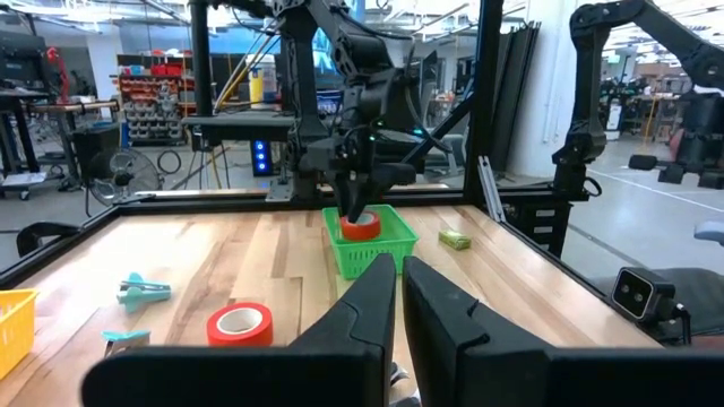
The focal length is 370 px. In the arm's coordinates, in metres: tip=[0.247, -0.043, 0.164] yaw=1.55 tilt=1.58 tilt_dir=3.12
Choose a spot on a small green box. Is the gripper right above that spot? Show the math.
Small green box: pixel (355, 253)
Spot straight below the gripper: below the image
Offset right in the image ≈ -0.021 m
Offset up in the image ≈ 0.343 m
Image right, in the arm's axes = (cos(yaw), sin(yaw)) = (cos(1.55), sin(1.55)) = (0.021, 1.000)
Image up, in the arm's axes = (-sin(yaw), cos(yaw)) = (-1.000, 0.021)
Move = offset right · image right + offset up · image up = -0.021 · (0.021, 1.000) + 0.343 · (-1.000, 0.021) = (-0.343, -0.014) m
Target = tip + move = (0.247, -0.043) + (-0.343, -0.014) = (-0.096, -0.057) m
Distance to move = √((-0.343)² + (-0.014)²) = 0.343 m
Lined up (within 0.02 m)? 0.343 ≥ 0.02, so no
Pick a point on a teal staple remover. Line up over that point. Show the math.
Teal staple remover: pixel (141, 292)
Spot straight below the gripper: below the image
Offset right in the image ≈ -0.273 m
Offset up in the image ≈ 0.274 m
Image right, in the arm's axes = (cos(yaw), sin(yaw)) = (cos(1.55), sin(1.55)) = (0.021, 1.000)
Image up, in the arm's axes = (-sin(yaw), cos(yaw)) = (-1.000, 0.021)
Move = offset right · image right + offset up · image up = -0.273 · (0.021, 1.000) + 0.274 · (-1.000, 0.021) = (-0.280, -0.267) m
Target = tip + move = (0.247, -0.043) + (-0.280, -0.267) = (-0.033, -0.310) m
Distance to move = √((-0.280)² + (-0.267)²) = 0.387 m
Lined up already (within 0.02 m)? 0.387 ≥ 0.02, so no
